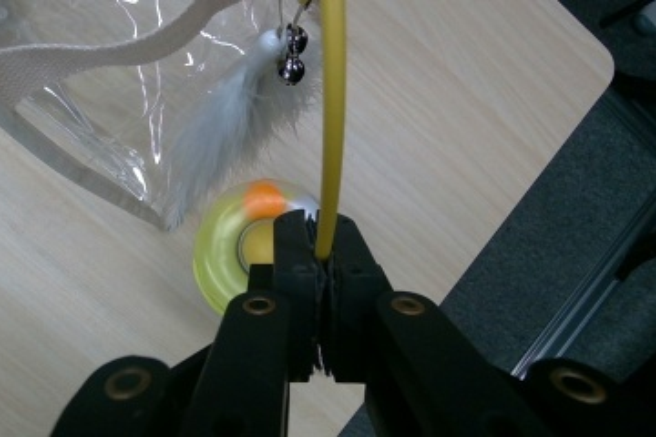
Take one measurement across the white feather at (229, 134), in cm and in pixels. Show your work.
Actual size ≈ 6.0 cm
Opposite edges: (197, 105), (254, 157)
Size in pixels = √((254 - 197)² + (157 - 105)²) = 77 px
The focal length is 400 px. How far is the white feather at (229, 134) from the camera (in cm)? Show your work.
Depth = focal length × actual size / size in pixels = 400 × 6.0 / 77 = 31.2 cm
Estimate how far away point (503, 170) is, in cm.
34.3
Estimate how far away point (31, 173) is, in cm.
29.6
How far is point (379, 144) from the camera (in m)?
0.330
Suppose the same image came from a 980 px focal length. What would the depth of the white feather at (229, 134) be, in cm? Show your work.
Depth = focal length × actual size / size in pixels = 980 × 6.0 / 77 = 76.4 cm
